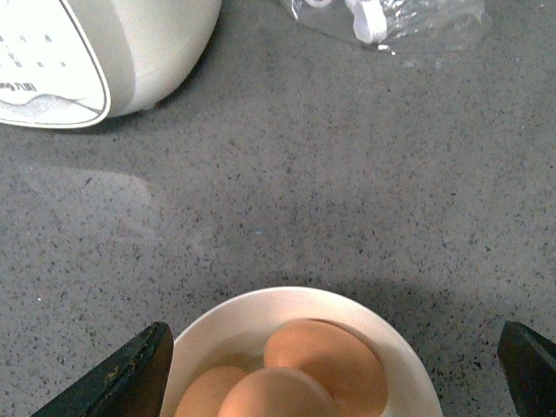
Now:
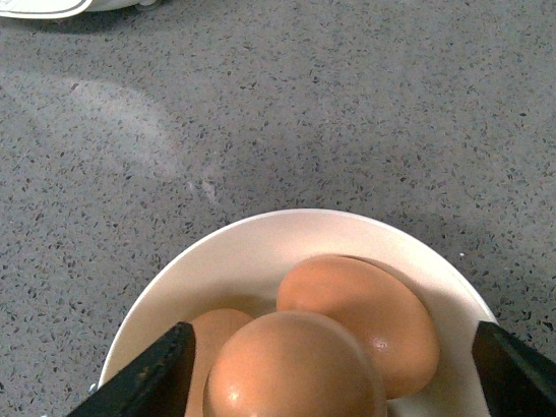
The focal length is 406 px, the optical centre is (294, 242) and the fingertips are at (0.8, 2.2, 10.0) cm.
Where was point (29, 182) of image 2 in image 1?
[54, 264]
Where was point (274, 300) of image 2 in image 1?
[262, 356]
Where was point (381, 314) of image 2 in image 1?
[343, 367]
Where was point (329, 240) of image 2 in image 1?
[304, 308]
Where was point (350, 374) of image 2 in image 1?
[315, 412]
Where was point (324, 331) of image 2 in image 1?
[299, 382]
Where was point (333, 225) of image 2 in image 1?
[307, 298]
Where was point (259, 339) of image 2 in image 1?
[251, 390]
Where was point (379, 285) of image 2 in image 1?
[342, 344]
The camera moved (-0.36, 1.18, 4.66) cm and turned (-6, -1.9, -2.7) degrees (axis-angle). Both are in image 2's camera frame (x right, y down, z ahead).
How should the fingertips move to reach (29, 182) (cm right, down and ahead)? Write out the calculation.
In image 1: (54, 264)
Lens distortion: small
With the camera's turn undone = (54, 264) rotated by (6, 1.9, 2.7) degrees = (72, 211)
Shift in x = 72 - 29 = 43 px
Pixels from centre = 72 - 294 = -222 px
Depth = (focal length * move right - pixels from centre * move ahead) / shift = (406 * (-0.36) - (-222) * 4.66) / 43 = (-146.16 - (-1034.52)) / 43 = 888.36 / 43 = 20.7 cm
Right of the camera ~ -13.7 cm
Down from the camera ~ -3.1 cm
From the fingertips = (right, down, depth) - fingertips = (-13.7, -3.1, 20.7) - (0.8, 2.2, 10.0) = (-14.5, -5.3, 10.7) cm
Between the fingers? no
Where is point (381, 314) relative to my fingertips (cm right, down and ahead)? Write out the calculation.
In image 1: (343, 367)
Lens distortion: small
With the camera's turn undone = (343, 367) rotated by (6, 1.9, 2.7) degrees = (350, 325)
Shift in x = 350 - 381 = -31 px
Pixels from centre = 350 - 294 = 56 px
Depth = (focal length * move right - pixels from centre * move ahead) / shift = (406 * (-0.36) - 56 * 4.66) / (-31) = (-146.16 - 260.96) / (-31) = -407.12 / (-31) = 13.1 cm
Right of the camera = (x - centre x) * depth / focal length = (381 - 294) * 13.1 / 406 = 2.8 cm
Down from the camera = (y - centre y) * depth / focal length = (314 - 242) * 13.1 / 406 = 2.3 cm
From the fingertips = (right, down, depth) - fingertips = (2.8, 2.3, 13.1) - (0.8, 2.2, 10.0) = (2.0, 0.1, 3.1) cm
Between the fingers? no
